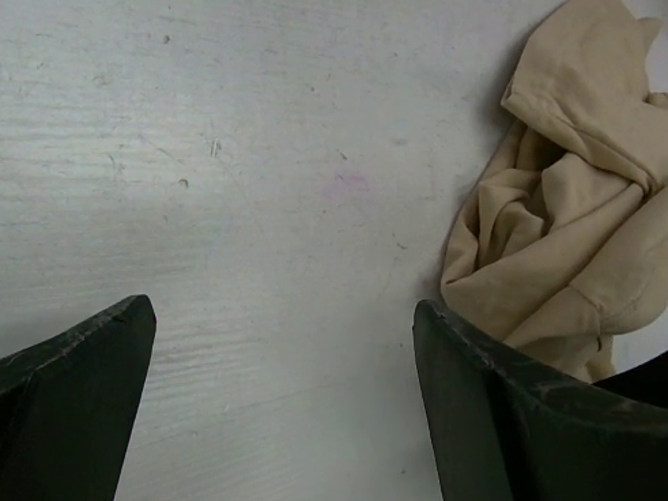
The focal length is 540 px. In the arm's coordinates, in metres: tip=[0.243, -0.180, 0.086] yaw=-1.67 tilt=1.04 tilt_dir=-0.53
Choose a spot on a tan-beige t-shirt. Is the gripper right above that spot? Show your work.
Tan-beige t-shirt: pixel (596, 218)
Spot straight below the gripper: (177, 295)
Error right in the picture ≈ 0.197 m
Error up in the picture ≈ 0.035 m
Picture right, in the arm's axes = (cos(yaw), sin(yaw)) = (cos(-1.67), sin(-1.67)) = (-0.099, -0.995)
Picture up, in the arm's axes = (-sin(yaw), cos(yaw)) = (0.995, -0.099)
Move = error right × picture right + error up × picture up = 0.197 × (-0.099, -0.995) + 0.035 × (0.995, -0.099) = (0.015, -0.199) m
Goal = tip + move = (0.243, -0.180) + (0.015, -0.199) = (0.258, -0.379) m
Distance to move = √(0.015² + (-0.199)²) = 0.200 m
Lined up (within 0.02 m)? 0.200 ≥ 0.02, so no
